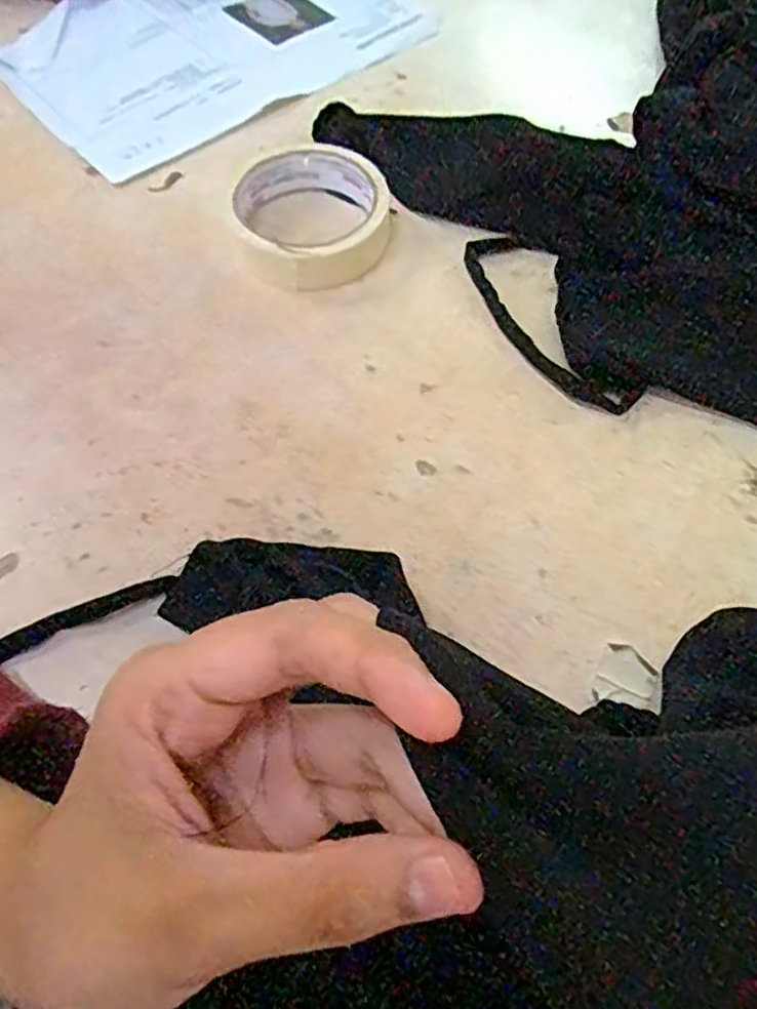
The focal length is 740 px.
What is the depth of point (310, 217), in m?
0.410
